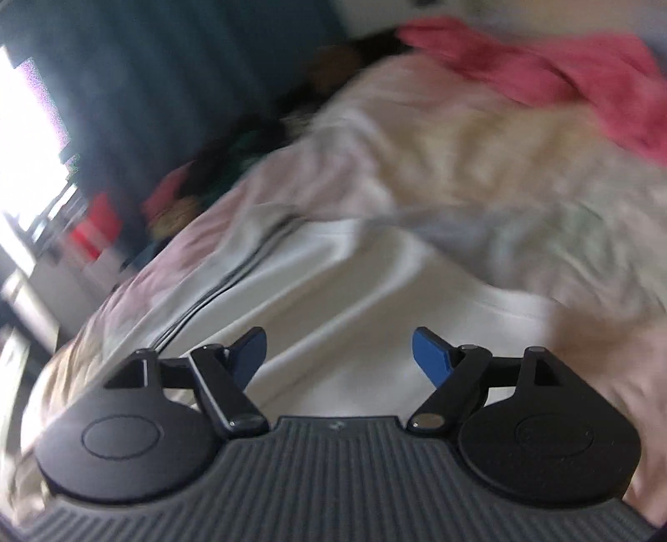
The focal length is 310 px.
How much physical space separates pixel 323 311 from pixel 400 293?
0.08 metres

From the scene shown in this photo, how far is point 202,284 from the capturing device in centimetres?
45.5

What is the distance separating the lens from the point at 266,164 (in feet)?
1.93

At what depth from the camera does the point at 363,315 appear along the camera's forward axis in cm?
27.9

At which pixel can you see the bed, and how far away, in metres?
(520, 187), 0.322 metres

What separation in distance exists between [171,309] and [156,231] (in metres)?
1.03

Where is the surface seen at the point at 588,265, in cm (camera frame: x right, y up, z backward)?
(23.1, 0.1, -22.6)

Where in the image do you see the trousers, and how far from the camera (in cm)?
[333,292], 31.2 cm

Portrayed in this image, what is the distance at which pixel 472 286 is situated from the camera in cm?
26.2

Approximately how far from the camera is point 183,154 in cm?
138.9

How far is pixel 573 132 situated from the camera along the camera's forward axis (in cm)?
33.0

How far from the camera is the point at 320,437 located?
54 millimetres

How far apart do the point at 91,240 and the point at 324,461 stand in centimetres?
139.5

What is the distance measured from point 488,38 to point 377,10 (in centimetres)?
113.4

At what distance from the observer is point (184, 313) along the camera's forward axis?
0.41m

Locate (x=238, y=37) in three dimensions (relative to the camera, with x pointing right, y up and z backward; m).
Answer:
(-0.550, 1.211, -1.248)

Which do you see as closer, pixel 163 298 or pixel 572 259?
pixel 572 259

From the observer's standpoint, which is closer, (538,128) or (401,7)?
(538,128)

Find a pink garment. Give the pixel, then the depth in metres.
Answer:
(562, 79), 0.370 metres

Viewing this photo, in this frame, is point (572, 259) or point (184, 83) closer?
point (572, 259)
